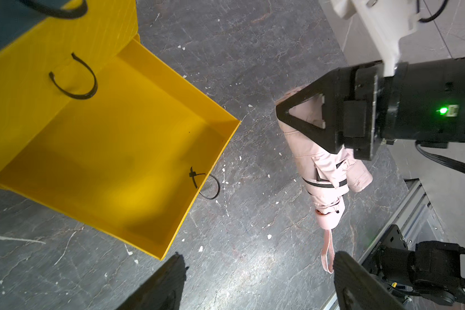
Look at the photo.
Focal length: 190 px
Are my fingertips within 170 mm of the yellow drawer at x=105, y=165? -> No
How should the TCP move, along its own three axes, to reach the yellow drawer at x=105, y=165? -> Left: 195 mm; down: 24 mm; forward: 145 mm
